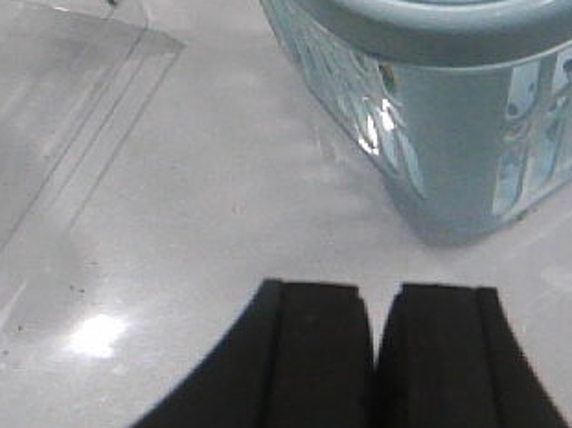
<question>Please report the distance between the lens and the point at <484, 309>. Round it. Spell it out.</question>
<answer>eleven centimetres</answer>
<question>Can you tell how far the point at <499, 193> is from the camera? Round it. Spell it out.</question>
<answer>thirty-seven centimetres</answer>
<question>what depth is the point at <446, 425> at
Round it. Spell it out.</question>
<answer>nine centimetres</answer>
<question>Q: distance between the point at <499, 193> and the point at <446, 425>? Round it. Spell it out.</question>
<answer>twenty-nine centimetres</answer>
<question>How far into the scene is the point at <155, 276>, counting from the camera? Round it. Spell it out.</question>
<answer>forty-three centimetres</answer>
